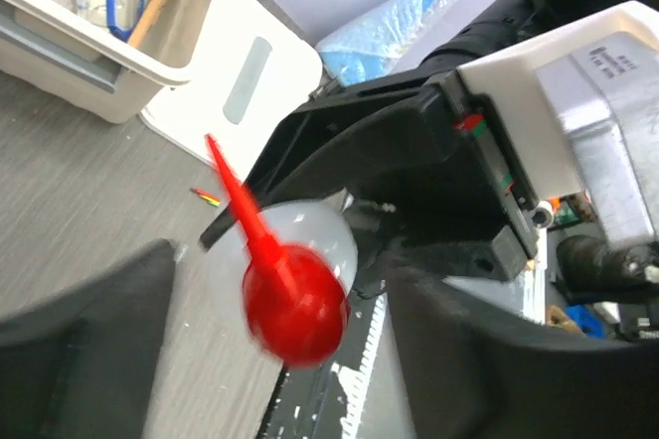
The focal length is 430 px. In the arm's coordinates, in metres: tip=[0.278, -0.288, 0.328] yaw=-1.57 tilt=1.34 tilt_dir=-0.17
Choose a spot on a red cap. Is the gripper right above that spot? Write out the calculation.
Red cap: pixel (292, 290)
Going straight down, the gripper lands at: (278, 254)
Gap right in the picture: about -0.006 m, ignoring height (the point only appears right of the landing spot because of the viewpoint)
Gap up in the picture: about -0.016 m
Picture right, in the arm's axes = (cos(yaw), sin(yaw)) = (cos(-1.57), sin(-1.57)) = (0.001, -1.000)
Picture up, in the arm's axes = (-sin(yaw), cos(yaw)) = (1.000, 0.001)
Move = gap right * picture right + gap up * picture up = -0.006 * (0.001, -1.000) + (-0.016) * (1.000, 0.001) = (-0.016, 0.006) m
Goal = tip + move = (0.278, -0.288) + (-0.016, 0.006) = (0.262, -0.282) m
Distance to move = sqrt((-0.016)^2 + 0.006^2) = 0.017 m
Lined up (within 0.02 m)? 0.017 < 0.02, so yes
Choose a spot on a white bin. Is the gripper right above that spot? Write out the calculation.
White bin: pixel (11, 27)
Going straight down, the gripper lands at: (278, 254)
Gap right in the picture: about -0.106 m
Gap up in the picture: about 0.191 m
Picture right, in the arm's axes = (cos(yaw), sin(yaw)) = (cos(-1.57), sin(-1.57)) = (0.001, -1.000)
Picture up, in the arm's axes = (-sin(yaw), cos(yaw)) = (1.000, 0.001)
Move = gap right * picture right + gap up * picture up = -0.106 * (0.001, -1.000) + 0.191 * (1.000, 0.001) = (0.191, 0.106) m
Goal = tip + move = (0.278, -0.288) + (0.191, 0.106) = (0.469, -0.182) m
Distance to move = sqrt(0.191^2 + 0.106^2) = 0.218 m
Lined up (within 0.02 m)? 0.218 >= 0.02, so no
